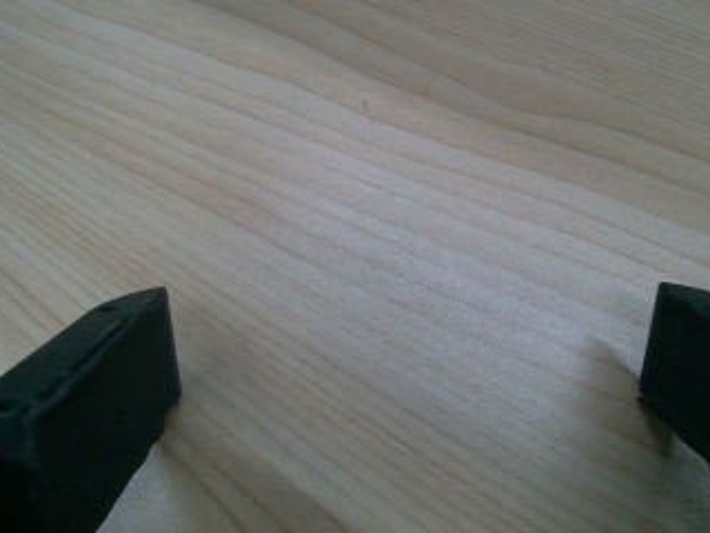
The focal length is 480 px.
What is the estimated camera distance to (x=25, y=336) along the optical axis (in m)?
0.11

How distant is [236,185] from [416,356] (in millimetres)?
62

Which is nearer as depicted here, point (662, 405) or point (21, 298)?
point (662, 405)

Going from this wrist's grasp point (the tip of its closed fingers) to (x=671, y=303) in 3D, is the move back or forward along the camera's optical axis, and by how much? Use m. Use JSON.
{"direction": "back", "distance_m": 0.035}

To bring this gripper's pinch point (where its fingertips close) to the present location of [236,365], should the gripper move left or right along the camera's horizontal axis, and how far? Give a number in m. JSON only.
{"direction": "left", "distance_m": 0.037}

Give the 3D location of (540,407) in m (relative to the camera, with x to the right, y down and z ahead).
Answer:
(0.038, 0.029, 0.096)

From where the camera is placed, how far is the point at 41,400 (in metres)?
0.05

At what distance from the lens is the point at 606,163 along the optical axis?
0.407ft

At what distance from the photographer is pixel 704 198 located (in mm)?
118

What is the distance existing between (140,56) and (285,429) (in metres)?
0.12

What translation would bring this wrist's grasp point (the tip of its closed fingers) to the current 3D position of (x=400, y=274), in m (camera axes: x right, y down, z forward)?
(-0.001, -0.005, -0.001)

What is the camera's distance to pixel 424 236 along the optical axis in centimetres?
11.5

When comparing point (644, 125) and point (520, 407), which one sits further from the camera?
point (644, 125)

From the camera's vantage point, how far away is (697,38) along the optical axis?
0.14 meters

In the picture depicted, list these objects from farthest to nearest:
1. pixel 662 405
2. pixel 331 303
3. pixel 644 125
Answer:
pixel 644 125
pixel 331 303
pixel 662 405

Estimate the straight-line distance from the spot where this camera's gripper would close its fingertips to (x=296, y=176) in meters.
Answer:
0.04

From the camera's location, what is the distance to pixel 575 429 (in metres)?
0.09

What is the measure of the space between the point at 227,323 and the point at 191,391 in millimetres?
16

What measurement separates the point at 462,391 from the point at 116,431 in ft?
0.21

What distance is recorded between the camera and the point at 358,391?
0.10m

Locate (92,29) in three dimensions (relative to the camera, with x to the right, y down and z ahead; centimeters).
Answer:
(-8.2, -7.4, 15.1)

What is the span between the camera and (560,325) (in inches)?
4.10

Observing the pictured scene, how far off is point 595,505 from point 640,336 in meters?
0.04

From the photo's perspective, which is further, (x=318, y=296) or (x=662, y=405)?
(x=318, y=296)

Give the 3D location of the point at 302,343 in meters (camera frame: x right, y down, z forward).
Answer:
(-0.011, 0.016, 0.104)

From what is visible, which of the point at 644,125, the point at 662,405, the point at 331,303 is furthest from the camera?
the point at 644,125

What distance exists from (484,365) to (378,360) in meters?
0.02
